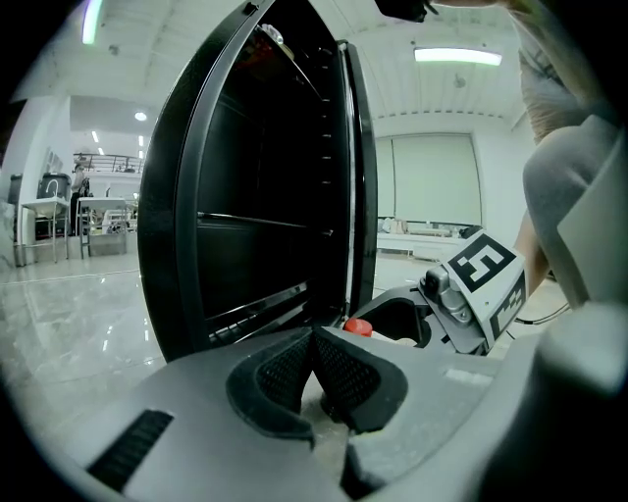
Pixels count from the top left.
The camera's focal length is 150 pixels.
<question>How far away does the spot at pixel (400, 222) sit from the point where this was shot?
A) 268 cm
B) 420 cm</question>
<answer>A</answer>
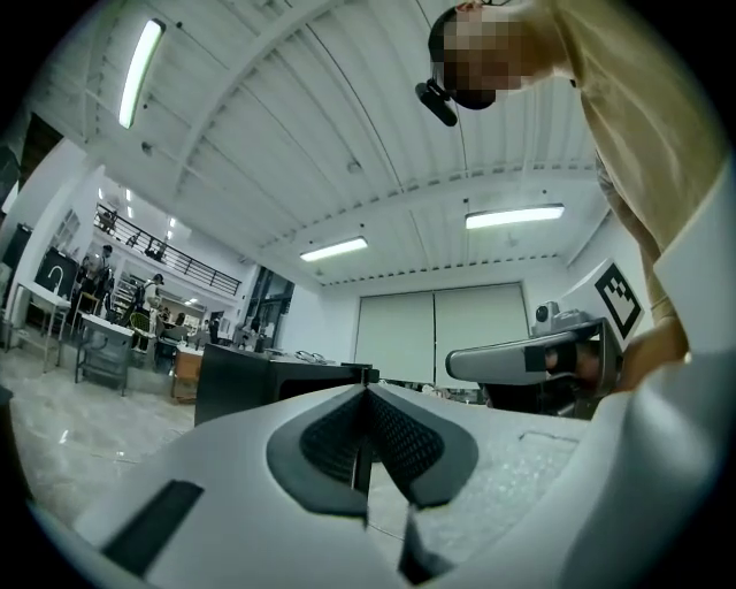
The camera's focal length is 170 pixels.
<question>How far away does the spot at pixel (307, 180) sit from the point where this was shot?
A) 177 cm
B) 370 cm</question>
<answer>A</answer>
